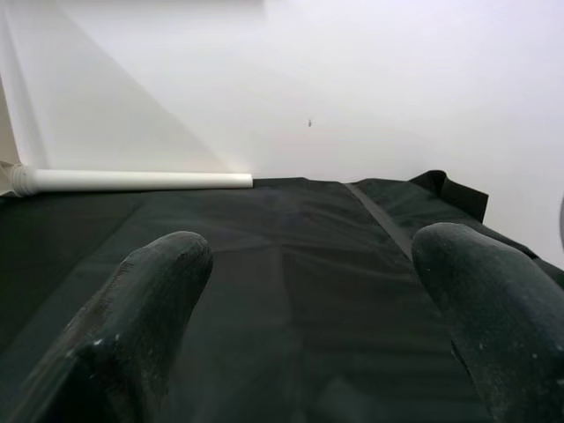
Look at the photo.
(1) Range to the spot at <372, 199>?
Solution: 0.571 metres
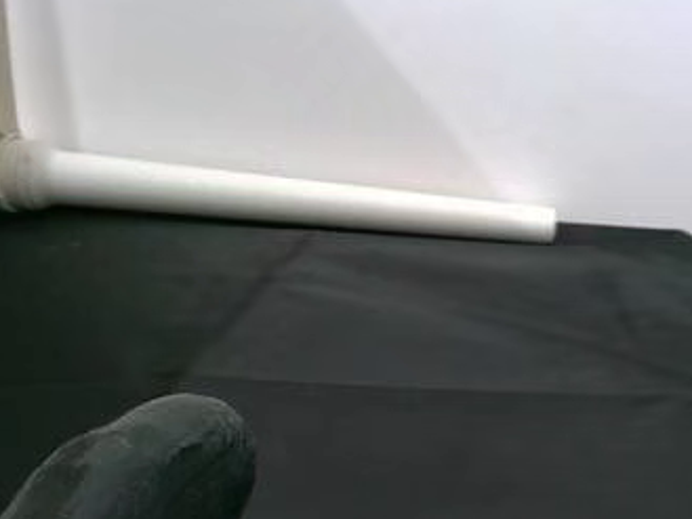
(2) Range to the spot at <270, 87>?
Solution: 0.629 metres
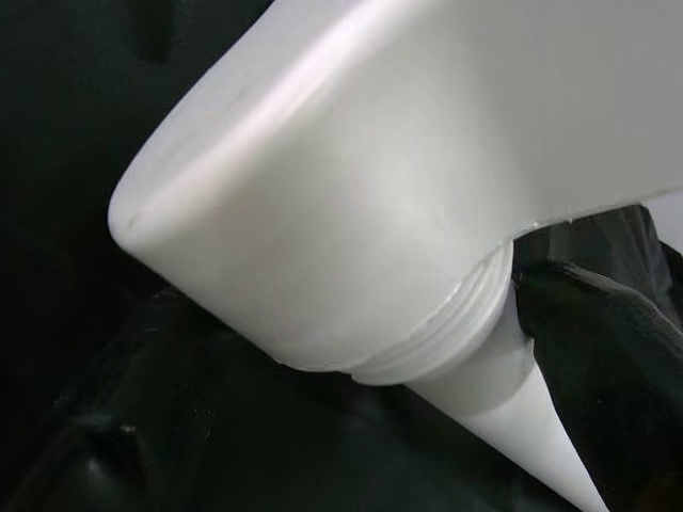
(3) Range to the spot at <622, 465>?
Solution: 0.062 metres
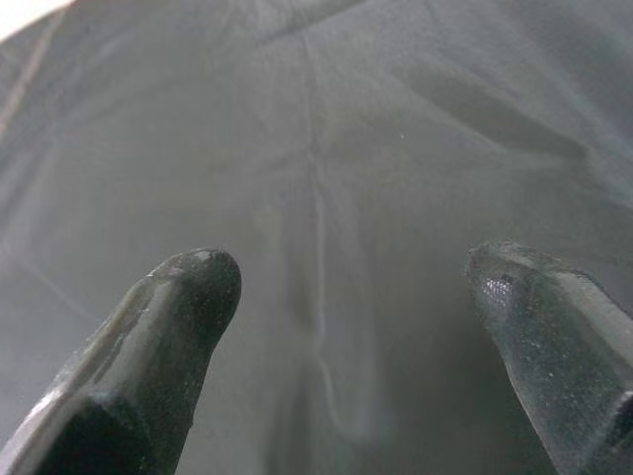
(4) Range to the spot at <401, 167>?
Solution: 0.165 metres
